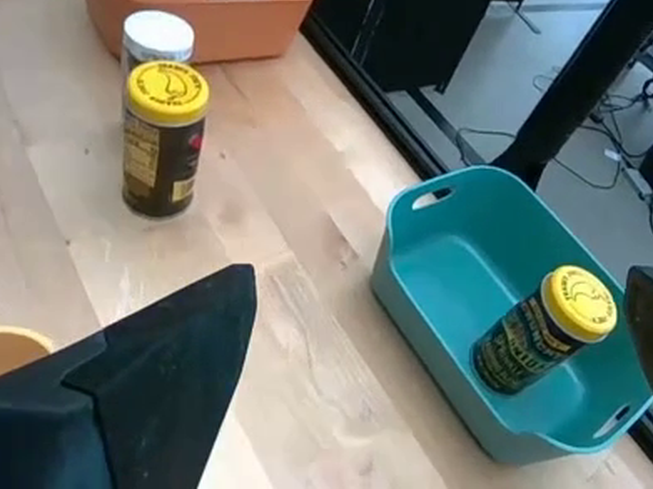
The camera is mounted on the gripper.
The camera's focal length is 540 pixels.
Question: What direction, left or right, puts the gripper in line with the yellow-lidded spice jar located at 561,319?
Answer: The answer is right.

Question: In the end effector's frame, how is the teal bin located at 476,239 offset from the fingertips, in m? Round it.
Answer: In the gripper's own frame, the offset from the fingertips to the teal bin located at 476,239 is 0.06 m to the right, 0.15 m down and 0.33 m forward.

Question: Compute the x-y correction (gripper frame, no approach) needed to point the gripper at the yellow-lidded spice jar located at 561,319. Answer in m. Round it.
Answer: It's 0.09 m to the right and 0.13 m down in the gripper's frame.

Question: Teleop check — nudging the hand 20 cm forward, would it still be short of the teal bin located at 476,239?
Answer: Yes.

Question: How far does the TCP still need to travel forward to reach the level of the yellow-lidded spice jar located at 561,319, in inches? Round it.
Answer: 7 in from the fingertips.

